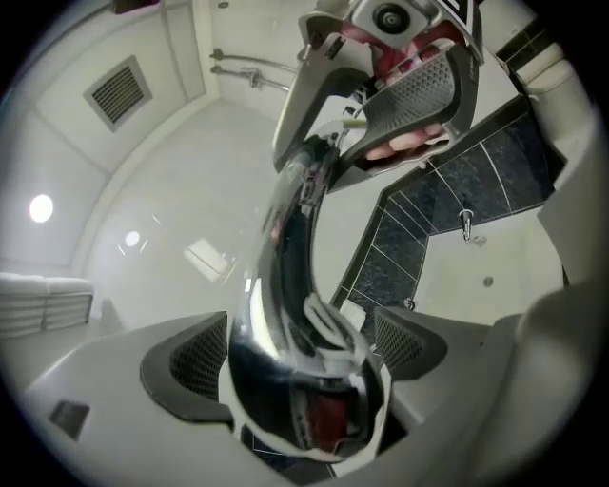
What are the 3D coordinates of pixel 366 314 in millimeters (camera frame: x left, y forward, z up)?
(-305, 596, -344)

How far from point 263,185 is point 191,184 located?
0.328 meters

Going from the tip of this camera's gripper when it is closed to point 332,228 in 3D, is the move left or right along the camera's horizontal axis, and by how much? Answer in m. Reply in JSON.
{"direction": "right", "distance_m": 0.131}

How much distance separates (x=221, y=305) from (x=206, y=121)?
38.07 inches

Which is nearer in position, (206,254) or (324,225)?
(206,254)

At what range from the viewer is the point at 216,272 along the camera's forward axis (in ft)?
1.629

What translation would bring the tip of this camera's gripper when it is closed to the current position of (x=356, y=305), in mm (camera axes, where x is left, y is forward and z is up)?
(-232, 466, -231)

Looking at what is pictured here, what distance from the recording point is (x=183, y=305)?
442 millimetres

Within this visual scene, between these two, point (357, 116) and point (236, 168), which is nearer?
point (357, 116)

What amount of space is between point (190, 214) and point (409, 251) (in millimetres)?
1117

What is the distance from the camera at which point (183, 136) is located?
548 millimetres

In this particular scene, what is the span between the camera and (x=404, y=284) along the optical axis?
0.673 m

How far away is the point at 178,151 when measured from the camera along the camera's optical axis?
53.2 centimetres

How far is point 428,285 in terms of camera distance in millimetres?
643

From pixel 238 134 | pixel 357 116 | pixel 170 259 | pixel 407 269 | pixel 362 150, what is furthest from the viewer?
pixel 407 269

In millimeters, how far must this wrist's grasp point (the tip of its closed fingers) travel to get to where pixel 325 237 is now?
520

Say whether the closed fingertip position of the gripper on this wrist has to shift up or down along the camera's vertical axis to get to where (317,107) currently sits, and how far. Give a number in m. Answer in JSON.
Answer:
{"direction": "up", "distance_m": 0.156}

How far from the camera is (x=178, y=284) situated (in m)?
0.452

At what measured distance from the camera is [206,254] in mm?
499

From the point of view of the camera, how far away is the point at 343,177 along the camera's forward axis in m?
0.114

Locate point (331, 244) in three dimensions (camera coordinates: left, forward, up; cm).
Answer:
(-13.1, 61.6, -1.8)

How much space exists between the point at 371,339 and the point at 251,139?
1.163 m

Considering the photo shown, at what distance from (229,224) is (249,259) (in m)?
0.160

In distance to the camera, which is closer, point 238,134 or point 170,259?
point 170,259

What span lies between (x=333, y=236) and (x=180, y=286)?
669 mm

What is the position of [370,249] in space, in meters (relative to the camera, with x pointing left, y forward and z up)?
(-0.335, 0.657, -0.043)

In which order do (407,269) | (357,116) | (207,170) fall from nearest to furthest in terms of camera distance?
(357,116), (207,170), (407,269)
